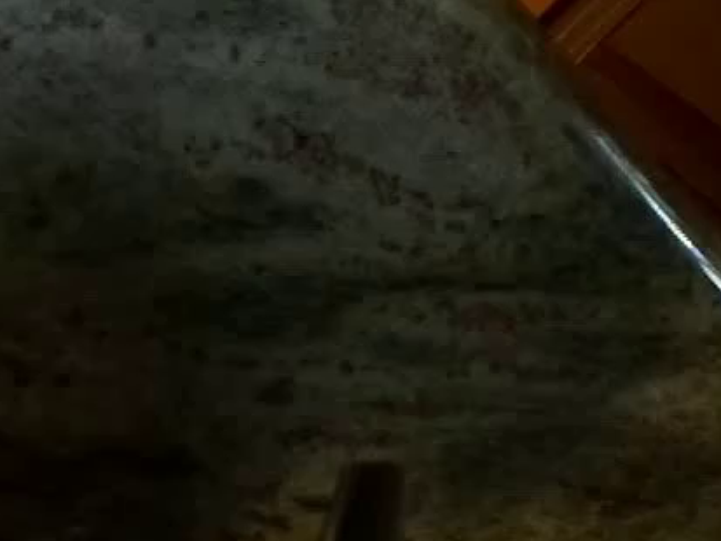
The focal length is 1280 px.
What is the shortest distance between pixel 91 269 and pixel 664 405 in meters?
0.196

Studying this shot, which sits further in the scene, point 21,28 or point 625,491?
point 625,491

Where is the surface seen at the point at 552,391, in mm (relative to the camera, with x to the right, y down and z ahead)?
(64, 40, 418)

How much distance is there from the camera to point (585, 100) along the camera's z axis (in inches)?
15.01

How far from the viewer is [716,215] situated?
2.944 feet

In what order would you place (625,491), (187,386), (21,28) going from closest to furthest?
1. (21,28)
2. (187,386)
3. (625,491)

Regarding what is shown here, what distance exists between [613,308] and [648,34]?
0.774 metres

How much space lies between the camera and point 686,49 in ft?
3.505

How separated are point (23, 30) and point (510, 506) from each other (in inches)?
8.67

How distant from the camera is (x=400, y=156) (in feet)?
1.211

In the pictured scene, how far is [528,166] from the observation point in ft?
1.246

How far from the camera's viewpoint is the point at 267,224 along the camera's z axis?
36.9 centimetres

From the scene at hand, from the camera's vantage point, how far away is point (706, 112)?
988 mm

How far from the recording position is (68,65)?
33.9 centimetres

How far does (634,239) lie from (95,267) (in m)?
0.163

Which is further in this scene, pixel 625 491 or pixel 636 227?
pixel 625 491

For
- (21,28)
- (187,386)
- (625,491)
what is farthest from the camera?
(625,491)

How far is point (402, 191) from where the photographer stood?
0.374 m

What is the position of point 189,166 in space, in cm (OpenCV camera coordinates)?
(-4.5, -2.8, 35.7)

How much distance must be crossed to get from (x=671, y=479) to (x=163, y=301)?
195 mm

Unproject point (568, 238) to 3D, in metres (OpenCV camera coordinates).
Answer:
(0.064, -0.010, 0.393)

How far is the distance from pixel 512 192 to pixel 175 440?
12.7 cm
